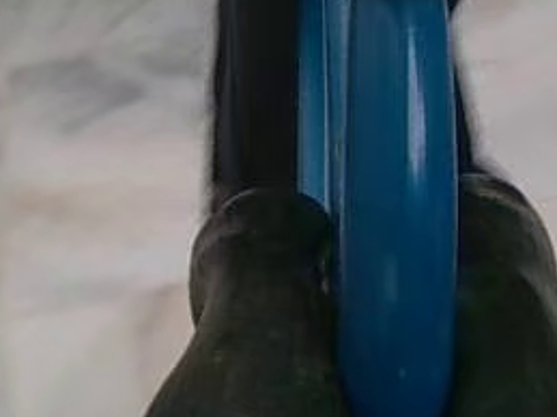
### Can you measure the surface at (181, 379) to the surface at (35, 233)? Roughly is fine. Write numbers in words.
ninety-five centimetres

### how far past the surface at (444, 95) is the surface at (46, 284), depth-wise
Roughly is fine. Write numbers in words.
eighty-seven centimetres

### At what distance from the camera does the surface at (181, 379) appear? Roughly is fine. Write numbers in words.
seven centimetres

### Would the surface at (424, 136) be farther from the viewpoint than the surface at (35, 233)? Write 1 for yes and 0 for no.
0

### Tell me the distance between the camera and the surface at (538, 256). Roughly is fine. Write numbers in words.
eight centimetres

### what is distance of the surface at (487, 372) to the camera
Roughly is fine. Write numbers in words.
six centimetres

### Measure the straight-line distance from the surface at (538, 256) to the surface at (487, 372). Roughly is fine. Write numbers in words.
two centimetres

